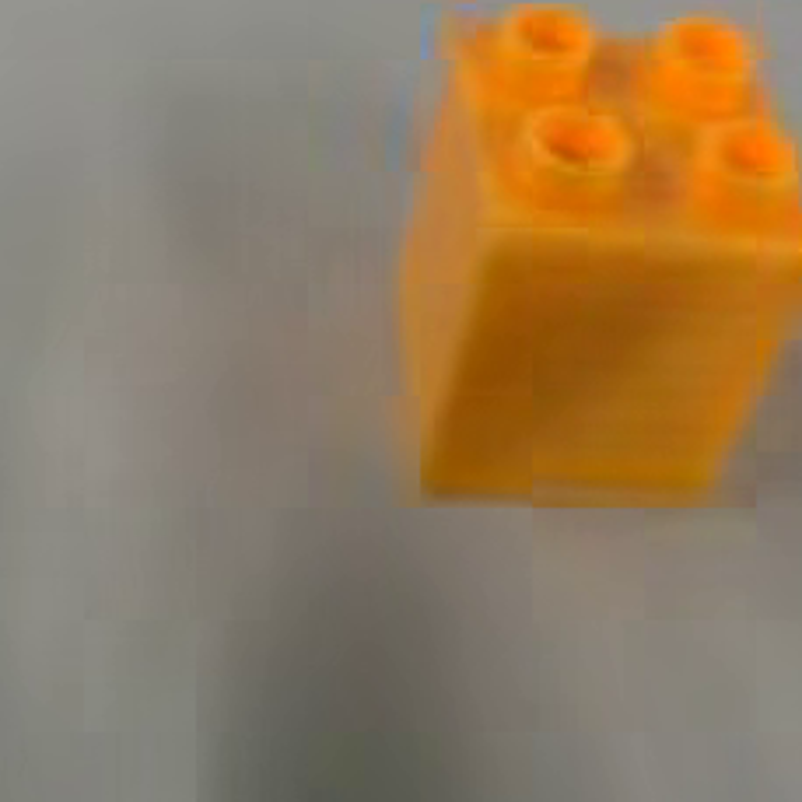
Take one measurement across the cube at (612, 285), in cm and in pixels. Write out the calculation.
Real span ≈ 5.0 cm
Opposite edges: (596, 506), (631, 35)
Apparent span = √((631 − 596)² + (506 − 35)²) = 472 px
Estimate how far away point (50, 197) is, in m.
0.166
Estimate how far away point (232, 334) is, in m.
0.154
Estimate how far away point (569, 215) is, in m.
0.126
